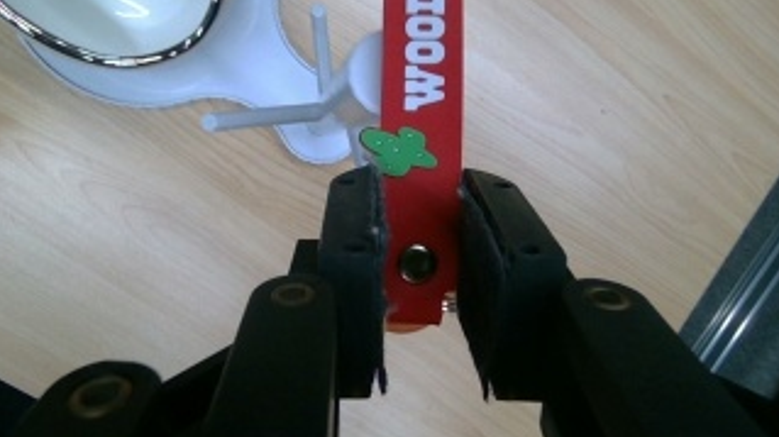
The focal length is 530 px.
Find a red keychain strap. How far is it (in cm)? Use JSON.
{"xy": [413, 145], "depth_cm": 9.6}
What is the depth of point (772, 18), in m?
0.41
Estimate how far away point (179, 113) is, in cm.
35.0
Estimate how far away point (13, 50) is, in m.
0.33
